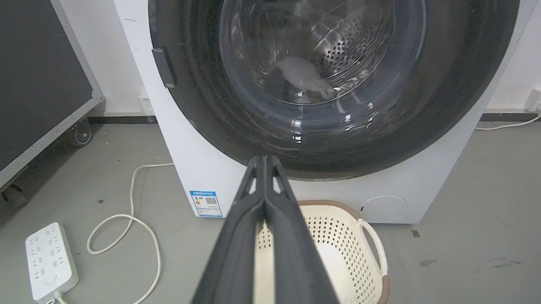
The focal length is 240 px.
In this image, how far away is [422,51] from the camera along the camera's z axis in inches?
13.32

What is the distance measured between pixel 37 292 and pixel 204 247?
1.354 feet

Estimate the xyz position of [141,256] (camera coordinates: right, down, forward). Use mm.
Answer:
(-352, 287, 631)

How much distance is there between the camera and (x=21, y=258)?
0.641 meters

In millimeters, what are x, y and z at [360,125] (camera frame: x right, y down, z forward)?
(161, -46, 417)

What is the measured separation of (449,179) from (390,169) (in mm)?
433

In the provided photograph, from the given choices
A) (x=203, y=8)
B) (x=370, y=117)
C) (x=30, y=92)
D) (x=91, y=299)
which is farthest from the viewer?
(x=30, y=92)

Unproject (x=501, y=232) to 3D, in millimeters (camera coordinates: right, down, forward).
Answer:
(631, 220, 613)

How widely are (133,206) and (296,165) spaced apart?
24.05 inches

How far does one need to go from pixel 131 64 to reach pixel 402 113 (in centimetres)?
107.0

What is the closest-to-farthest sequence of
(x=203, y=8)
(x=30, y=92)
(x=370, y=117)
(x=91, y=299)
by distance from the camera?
(x=203, y=8)
(x=370, y=117)
(x=91, y=299)
(x=30, y=92)

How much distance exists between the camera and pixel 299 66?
427 mm

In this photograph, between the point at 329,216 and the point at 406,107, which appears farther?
the point at 329,216

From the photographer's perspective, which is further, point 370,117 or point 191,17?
point 370,117

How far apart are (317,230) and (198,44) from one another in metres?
0.493

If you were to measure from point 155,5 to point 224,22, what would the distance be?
0.322 ft

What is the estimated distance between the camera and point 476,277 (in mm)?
533

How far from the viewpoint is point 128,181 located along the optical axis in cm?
86.9

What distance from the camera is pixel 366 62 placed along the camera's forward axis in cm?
40.5

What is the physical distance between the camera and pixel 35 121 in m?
0.785

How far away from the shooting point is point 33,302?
54.5cm

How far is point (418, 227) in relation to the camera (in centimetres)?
64.9

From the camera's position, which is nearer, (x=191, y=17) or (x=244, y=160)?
(x=191, y=17)
